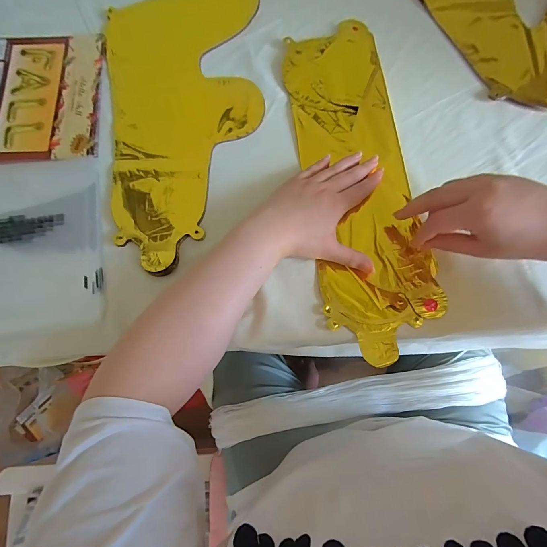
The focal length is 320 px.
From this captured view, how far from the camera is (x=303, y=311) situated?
0.35m

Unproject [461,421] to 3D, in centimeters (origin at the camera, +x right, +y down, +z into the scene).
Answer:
(29.7, 23.6, 47.6)

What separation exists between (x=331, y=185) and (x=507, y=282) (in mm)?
226

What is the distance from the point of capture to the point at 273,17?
477 millimetres

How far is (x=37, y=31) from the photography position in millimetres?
479

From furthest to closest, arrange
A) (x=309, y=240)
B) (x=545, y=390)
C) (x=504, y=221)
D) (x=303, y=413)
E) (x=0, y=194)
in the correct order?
(x=545, y=390)
(x=303, y=413)
(x=0, y=194)
(x=309, y=240)
(x=504, y=221)

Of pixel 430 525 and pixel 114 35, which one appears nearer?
pixel 430 525

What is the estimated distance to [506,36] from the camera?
454 mm

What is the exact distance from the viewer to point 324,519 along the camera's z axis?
0.743 ft

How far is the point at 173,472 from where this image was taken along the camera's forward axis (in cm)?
24.1

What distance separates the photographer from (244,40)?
0.47m

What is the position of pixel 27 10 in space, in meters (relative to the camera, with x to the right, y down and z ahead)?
(-0.341, -0.360, 0.491)

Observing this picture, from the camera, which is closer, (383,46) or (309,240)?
(309,240)

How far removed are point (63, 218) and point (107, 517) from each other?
33.3 cm

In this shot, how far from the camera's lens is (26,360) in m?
0.35

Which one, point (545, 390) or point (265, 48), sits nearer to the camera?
point (265, 48)

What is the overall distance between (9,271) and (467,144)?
563 mm

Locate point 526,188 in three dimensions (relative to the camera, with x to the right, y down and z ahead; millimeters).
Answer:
(222, -72, 290)

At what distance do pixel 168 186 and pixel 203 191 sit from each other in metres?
0.04

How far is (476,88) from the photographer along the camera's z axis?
43.3 cm

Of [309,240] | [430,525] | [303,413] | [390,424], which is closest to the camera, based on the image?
[430,525]

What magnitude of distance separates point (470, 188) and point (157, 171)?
13.42 inches

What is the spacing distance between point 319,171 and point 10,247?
372mm
